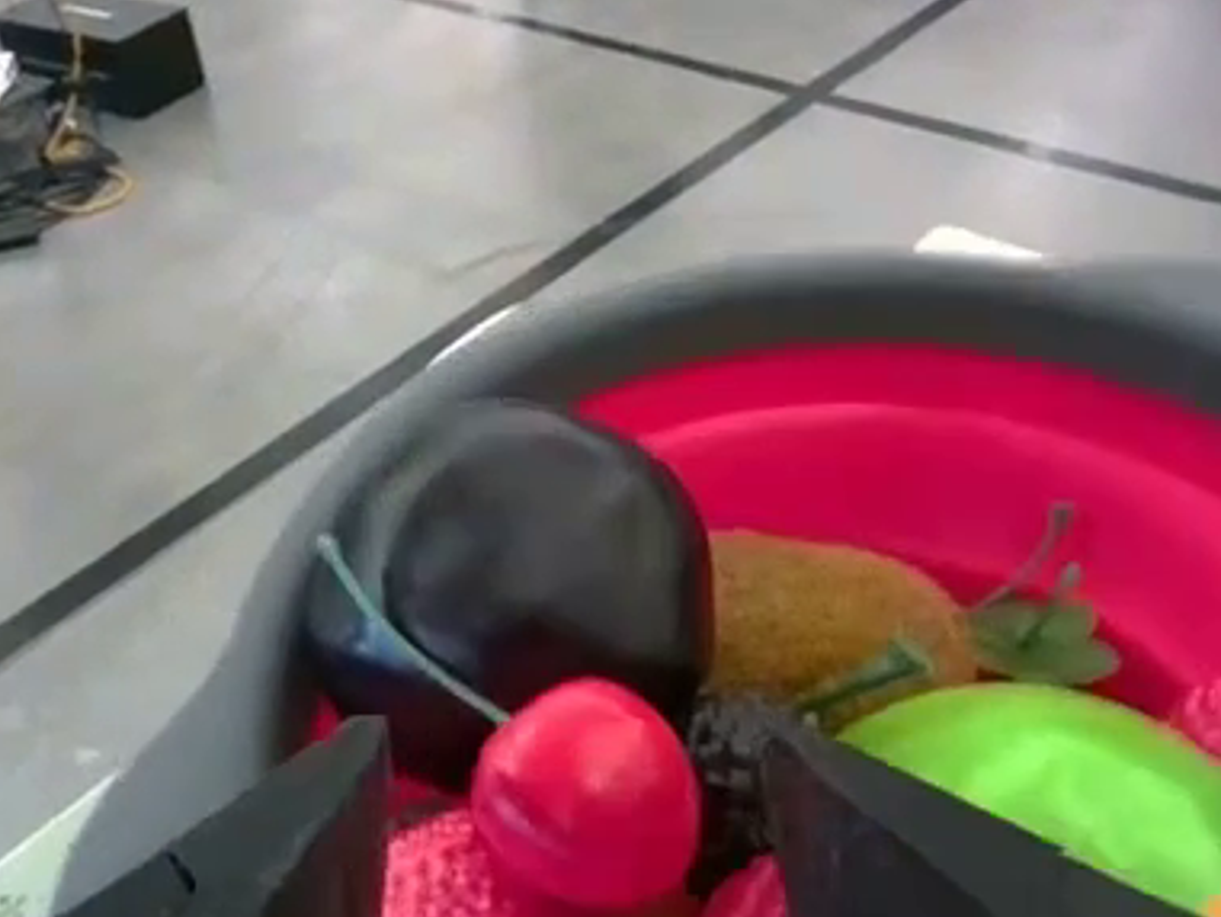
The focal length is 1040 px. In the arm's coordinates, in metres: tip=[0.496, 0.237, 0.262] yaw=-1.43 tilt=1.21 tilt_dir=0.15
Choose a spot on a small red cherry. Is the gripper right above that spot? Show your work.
Small red cherry: at (581, 783)
Spot straight below the gripper: (582, 764)
Error right in the picture ≈ 0.000 m
Error up in the picture ≈ -0.003 m
Picture right, in the arm's axes = (cos(yaw), sin(yaw)) = (cos(-1.43), sin(-1.43)) = (0.140, -0.990)
Picture up, in the arm's axes = (-sin(yaw), cos(yaw)) = (0.990, 0.140)
Move = error right · picture right + error up · picture up = 0.000 · (0.140, -0.990) + (-0.003) · (0.990, 0.140) = (-0.003, 0.000) m
Goal = tip + move = (0.496, 0.237) + (-0.003, 0.000) = (0.493, 0.237) m
Distance to move = √((-0.003)² + 0.000²) = 0.003 m
Lined up (within 0.02 m)? 0.003 < 0.02, so yes
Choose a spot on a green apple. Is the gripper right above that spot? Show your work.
Green apple: at (1071, 783)
Spot straight below the gripper: (582, 764)
Error right in the picture ≈ 0.058 m
Error up in the picture ≈ 0.005 m
Picture right, in the arm's axes = (cos(yaw), sin(yaw)) = (cos(-1.43), sin(-1.43)) = (0.140, -0.990)
Picture up, in the arm's axes = (-sin(yaw), cos(yaw)) = (0.990, 0.140)
Move = error right · picture right + error up · picture up = 0.058 · (0.140, -0.990) + 0.005 · (0.990, 0.140) = (0.013, -0.057) m
Goal = tip + move = (0.496, 0.237) + (0.013, -0.057) = (0.509, 0.180) m
Distance to move = √(0.013² + (-0.057)²) = 0.058 m
Lined up (within 0.02 m)? 0.058 ≥ 0.02, so no
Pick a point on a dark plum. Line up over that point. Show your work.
Dark plum: at (527, 556)
Spot straight below the gripper: (582, 764)
Error right in the picture ≈ -0.005 m
Error up in the picture ≈ 0.030 m
Picture right, in the arm's axes = (cos(yaw), sin(yaw)) = (cos(-1.43), sin(-1.43)) = (0.140, -0.990)
Picture up, in the arm's axes = (-sin(yaw), cos(yaw)) = (0.990, 0.140)
Move = error right · picture right + error up · picture up = -0.005 · (0.140, -0.990) + 0.030 · (0.990, 0.140) = (0.029, 0.009) m
Goal = tip + move = (0.496, 0.237) + (0.029, 0.009) = (0.525, 0.246) m
Distance to move = √(0.029² + 0.009²) = 0.030 m
Lined up before the move (within 0.02 m)? 0.030 ≥ 0.02, so no
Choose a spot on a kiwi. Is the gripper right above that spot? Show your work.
Kiwi: at (831, 617)
Spot straight below the gripper: (582, 764)
Error right in the picture ≈ 0.045 m
Error up in the picture ≈ 0.051 m
Picture right, in the arm's axes = (cos(yaw), sin(yaw)) = (cos(-1.43), sin(-1.43)) = (0.140, -0.990)
Picture up, in the arm's axes = (-sin(yaw), cos(yaw)) = (0.990, 0.140)
Move = error right · picture right + error up · picture up = 0.045 · (0.140, -0.990) + 0.051 · (0.990, 0.140) = (0.057, -0.037) m
Goal = tip + move = (0.496, 0.237) + (0.057, -0.037) = (0.553, 0.200) m
Distance to move = √(0.057² + (-0.037)²) = 0.068 m
Lined up (within 0.02 m)? 0.068 ≥ 0.02, so no
